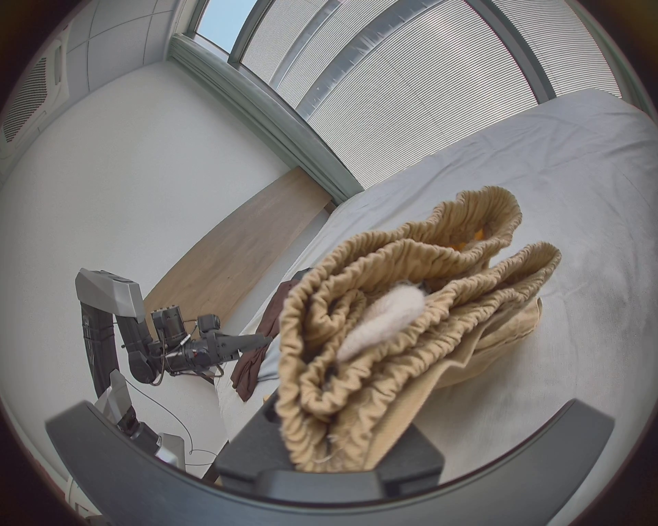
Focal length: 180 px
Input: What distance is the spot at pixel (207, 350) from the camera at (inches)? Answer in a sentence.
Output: It's 9.1 inches away.
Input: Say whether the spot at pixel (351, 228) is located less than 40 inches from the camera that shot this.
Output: yep
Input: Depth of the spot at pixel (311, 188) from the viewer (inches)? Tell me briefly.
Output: Somewhere near 52.1 inches.
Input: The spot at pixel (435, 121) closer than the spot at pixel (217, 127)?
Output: yep
